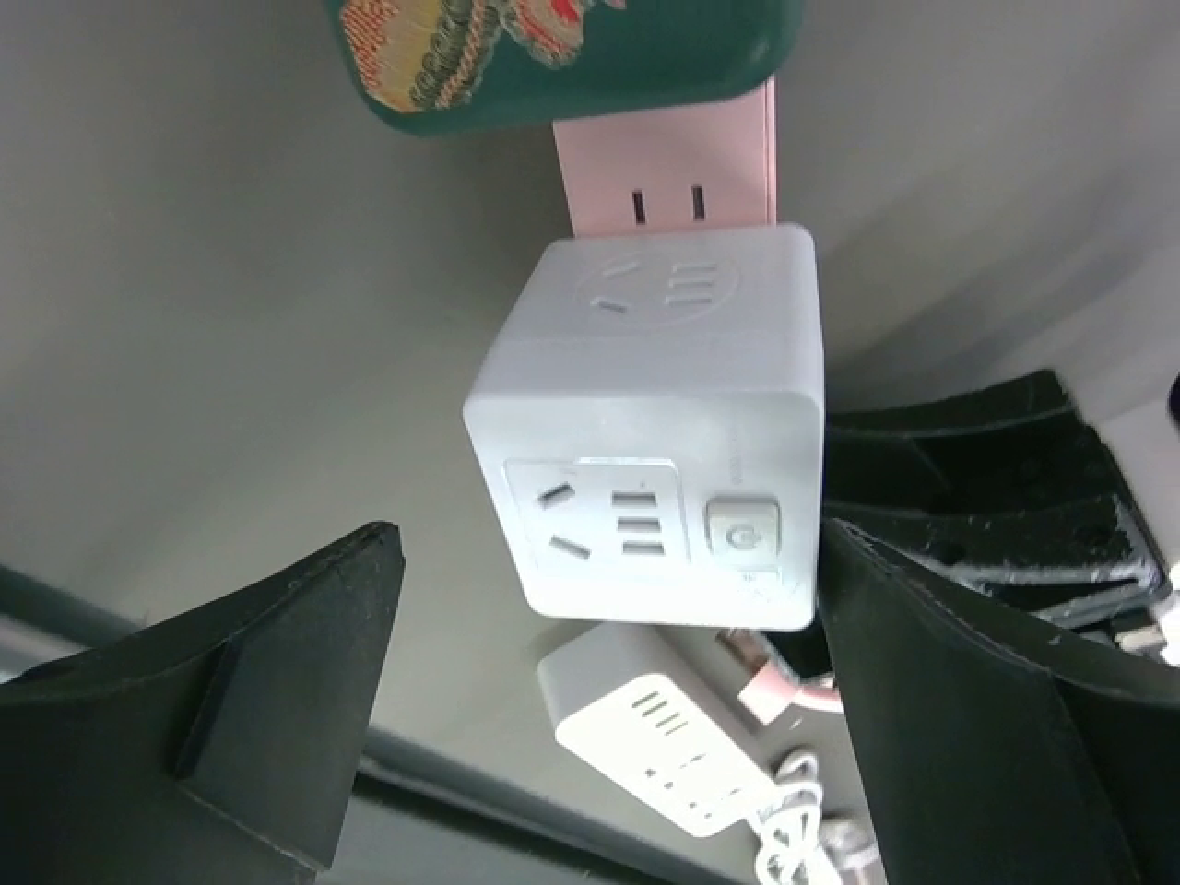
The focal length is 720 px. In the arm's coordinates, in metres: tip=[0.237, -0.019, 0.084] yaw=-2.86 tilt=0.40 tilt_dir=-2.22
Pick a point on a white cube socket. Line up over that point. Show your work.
White cube socket: pixel (646, 406)
Where the gripper would land: (603, 536)
Offset right in the picture ≈ 0.003 m
Offset up in the picture ≈ 0.042 m
Picture right, in the arm's axes = (cos(yaw), sin(yaw)) = (cos(-2.86), sin(-2.86)) = (-0.961, -0.278)
Picture up, in the arm's axes = (-sin(yaw), cos(yaw)) = (0.278, -0.961)
Move = offset right × picture right + offset up × picture up = 0.003 × (-0.961, -0.278) + 0.042 × (0.278, -0.961) = (0.009, -0.041) m
New position = tip + move = (0.237, -0.019) + (0.009, -0.041) = (0.246, -0.060) m
Length of the move = √(0.009² + (-0.041)²) = 0.042 m
Lined up already (within 0.02 m)? 0.042 ≥ 0.02, so no
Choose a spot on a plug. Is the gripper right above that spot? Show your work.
Plug: pixel (690, 166)
Where the gripper would land: (603, 536)
Offset right in the picture ≈ 0.027 m
Offset up in the picture ≈ 0.064 m
Picture right, in the arm's axes = (cos(yaw), sin(yaw)) = (cos(-2.86), sin(-2.86)) = (-0.961, -0.278)
Picture up, in the arm's axes = (-sin(yaw), cos(yaw)) = (0.278, -0.961)
Move = offset right × picture right + offset up × picture up = 0.027 × (-0.961, -0.278) + 0.064 × (0.278, -0.961) = (-0.008, -0.069) m
New position = tip + move = (0.237, -0.019) + (-0.008, -0.069) = (0.229, -0.088) m
Length of the move = √((-0.008)² + (-0.069)²) = 0.069 m
Lined up (within 0.02 m)? 0.069 ≥ 0.02, so no
